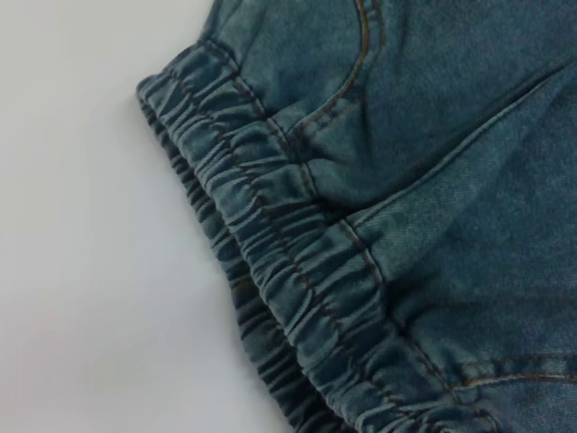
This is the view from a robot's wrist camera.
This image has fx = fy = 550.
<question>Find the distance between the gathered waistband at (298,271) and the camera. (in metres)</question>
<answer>0.232 metres</answer>
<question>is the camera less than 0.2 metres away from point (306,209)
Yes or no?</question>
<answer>no</answer>
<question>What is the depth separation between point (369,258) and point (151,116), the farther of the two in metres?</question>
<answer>0.038 metres</answer>
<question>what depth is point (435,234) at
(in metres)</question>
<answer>0.234 metres</answer>
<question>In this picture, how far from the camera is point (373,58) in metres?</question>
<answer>0.261 metres</answer>
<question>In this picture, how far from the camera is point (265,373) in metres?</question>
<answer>0.241 metres</answer>
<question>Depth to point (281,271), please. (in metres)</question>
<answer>0.234 metres</answer>
